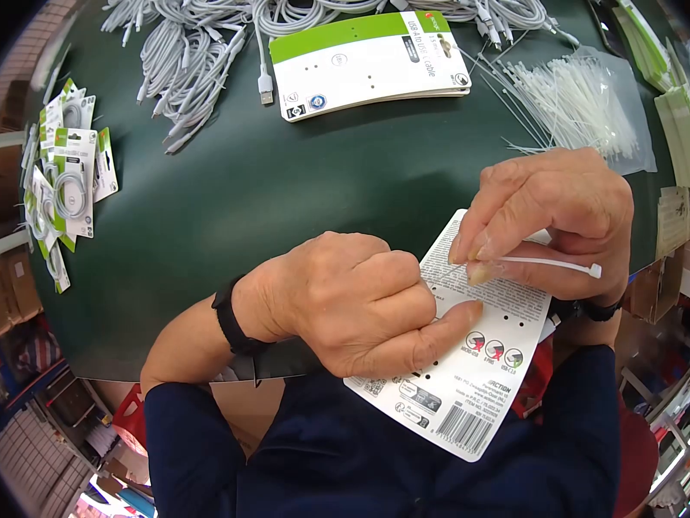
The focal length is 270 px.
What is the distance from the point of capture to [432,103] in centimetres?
22.3

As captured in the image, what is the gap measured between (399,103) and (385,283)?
18.9 cm

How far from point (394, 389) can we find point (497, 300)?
8.4 cm

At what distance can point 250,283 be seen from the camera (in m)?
0.20

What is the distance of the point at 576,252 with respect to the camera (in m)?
0.09

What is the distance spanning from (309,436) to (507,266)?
8.33 inches

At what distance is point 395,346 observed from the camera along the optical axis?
12.9 cm

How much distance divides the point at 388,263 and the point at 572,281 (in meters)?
0.10

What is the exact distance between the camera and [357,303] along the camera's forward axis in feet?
0.44

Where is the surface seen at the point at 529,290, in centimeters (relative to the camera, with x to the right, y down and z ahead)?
(11.9, 1.9, 14.2)

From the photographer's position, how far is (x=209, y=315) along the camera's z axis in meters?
0.21

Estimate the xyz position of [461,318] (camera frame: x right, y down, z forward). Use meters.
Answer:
(0.064, 0.032, 0.134)

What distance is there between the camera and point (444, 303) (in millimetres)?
159

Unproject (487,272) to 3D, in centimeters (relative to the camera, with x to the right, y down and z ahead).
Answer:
(6.7, 0.6, 11.4)

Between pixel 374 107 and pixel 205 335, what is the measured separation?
0.867 ft

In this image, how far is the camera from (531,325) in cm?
12.7

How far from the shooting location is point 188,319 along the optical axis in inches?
8.84
